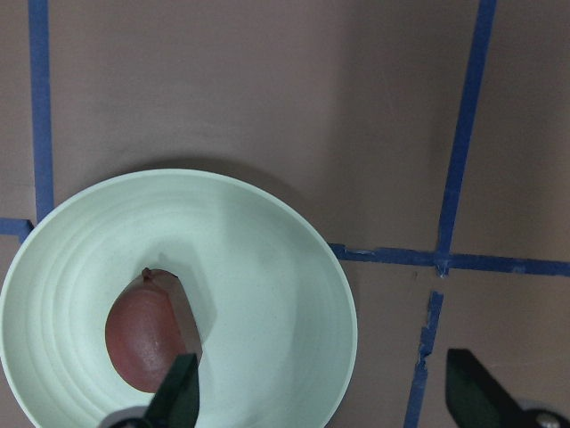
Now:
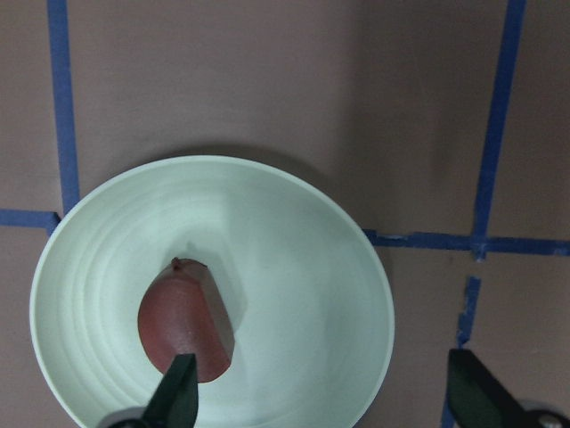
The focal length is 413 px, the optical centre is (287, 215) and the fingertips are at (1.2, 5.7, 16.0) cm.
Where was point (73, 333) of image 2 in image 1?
[41, 340]
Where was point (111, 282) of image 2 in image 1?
[82, 290]
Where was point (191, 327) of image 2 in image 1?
[158, 337]
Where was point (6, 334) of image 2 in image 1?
out of view
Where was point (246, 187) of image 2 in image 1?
[219, 200]
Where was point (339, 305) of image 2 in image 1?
[307, 317]
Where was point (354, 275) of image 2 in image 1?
[321, 288]
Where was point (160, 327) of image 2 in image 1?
[127, 337]
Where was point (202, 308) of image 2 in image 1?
[170, 319]
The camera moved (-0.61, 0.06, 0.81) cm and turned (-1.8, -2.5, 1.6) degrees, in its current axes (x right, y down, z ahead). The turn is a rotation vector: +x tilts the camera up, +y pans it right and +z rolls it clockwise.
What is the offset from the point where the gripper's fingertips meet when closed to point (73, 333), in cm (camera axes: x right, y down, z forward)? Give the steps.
Match in image 1: (41, 340)
Lens distortion: small
Without the rotation = (41, 340) rotated by (1.8, 2.5, -1.6) degrees = (70, 329)
Disparity in y = 329 - 333 = -4 px, too small to triangulate
Depth by eye ~ 23.9 cm
Right of the camera = (x - centre x) * depth / focal length = (73 - 287) * 23.9 / 413 = -12.4 cm
Down from the camera = (y - centre y) * depth / focal length = (333 - 215) * 23.9 / 413 = 6.8 cm
From the fingertips = (right, down, depth) - fingertips = (-12.4, 6.8, 23.9) - (1.2, 5.7, 16.0) = (-13.6, 1.1, 7.9) cm
Between the fingers? no
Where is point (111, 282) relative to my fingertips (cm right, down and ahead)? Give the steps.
Match in image 1: (82, 290)
Lens distortion: small
Without the rotation = (82, 290) rotated by (1.8, 2.5, -1.6) degrees = (107, 281)
Disparity in x = 107 - 111 = -4 px, too small to triangulate
Depth by eye ~ 24.1 cm
Right of the camera = (x - centre x) * depth / focal length = (111 - 287) * 24.1 / 413 = -10.3 cm
Down from the camera = (y - centre y) * depth / focal length = (282 - 215) * 24.1 / 413 = 3.9 cm
From the fingertips = (right, down, depth) - fingertips = (-10.3, 3.9, 24.1) - (1.2, 5.7, 16.0) = (-11.5, -1.8, 8.1) cm
Between the fingers? no
